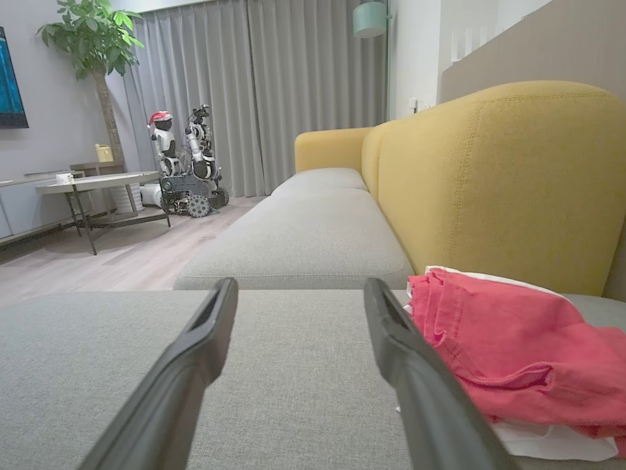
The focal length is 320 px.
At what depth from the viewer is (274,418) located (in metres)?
0.260

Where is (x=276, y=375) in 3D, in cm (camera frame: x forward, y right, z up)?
(31.0, -3.7, -13.9)

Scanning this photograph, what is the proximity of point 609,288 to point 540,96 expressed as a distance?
365 mm

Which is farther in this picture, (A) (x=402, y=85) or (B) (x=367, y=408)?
(A) (x=402, y=85)

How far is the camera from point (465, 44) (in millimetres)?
1633

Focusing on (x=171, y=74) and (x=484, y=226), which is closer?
(x=484, y=226)

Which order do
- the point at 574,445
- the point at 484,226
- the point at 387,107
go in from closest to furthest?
the point at 574,445
the point at 484,226
the point at 387,107

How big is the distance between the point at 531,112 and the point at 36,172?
3.284 m

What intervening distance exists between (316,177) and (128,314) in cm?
182.5

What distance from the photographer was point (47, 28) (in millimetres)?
2615

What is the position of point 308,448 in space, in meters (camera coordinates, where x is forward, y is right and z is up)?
(0.234, -0.003, -0.163)

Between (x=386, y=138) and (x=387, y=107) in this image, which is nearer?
(x=386, y=138)

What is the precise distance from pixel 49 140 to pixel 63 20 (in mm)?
1056

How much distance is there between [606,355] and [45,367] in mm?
536

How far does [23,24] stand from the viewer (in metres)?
2.448

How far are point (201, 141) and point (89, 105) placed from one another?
4.165 feet

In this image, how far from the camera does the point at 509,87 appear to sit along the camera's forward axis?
0.578 metres

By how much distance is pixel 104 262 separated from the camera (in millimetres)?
1829

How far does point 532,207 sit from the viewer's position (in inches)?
21.65

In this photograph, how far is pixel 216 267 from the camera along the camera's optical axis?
28.54 inches

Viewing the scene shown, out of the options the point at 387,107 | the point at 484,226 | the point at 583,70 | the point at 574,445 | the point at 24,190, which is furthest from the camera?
the point at 387,107

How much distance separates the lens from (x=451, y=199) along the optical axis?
0.591 meters

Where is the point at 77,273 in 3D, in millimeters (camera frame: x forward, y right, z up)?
(1681, -1296, -210)
